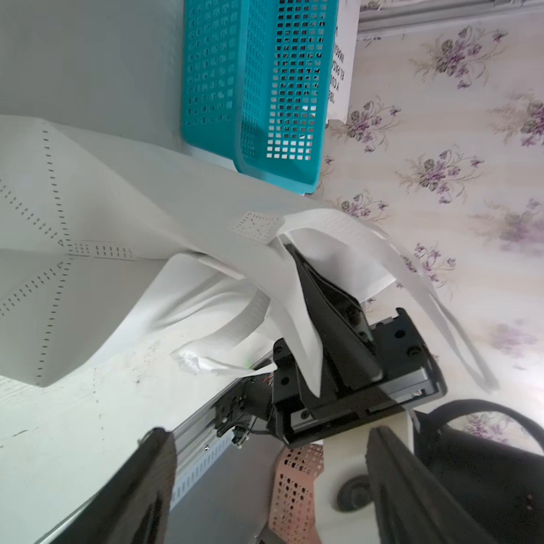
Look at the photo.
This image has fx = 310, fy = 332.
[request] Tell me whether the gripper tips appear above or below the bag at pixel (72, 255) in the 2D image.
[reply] below
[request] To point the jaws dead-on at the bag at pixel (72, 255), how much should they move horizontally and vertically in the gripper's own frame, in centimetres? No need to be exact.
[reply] 13 cm to the left, 1 cm up
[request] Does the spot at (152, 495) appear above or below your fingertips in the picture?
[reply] below
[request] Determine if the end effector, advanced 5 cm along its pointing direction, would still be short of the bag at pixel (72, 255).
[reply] yes
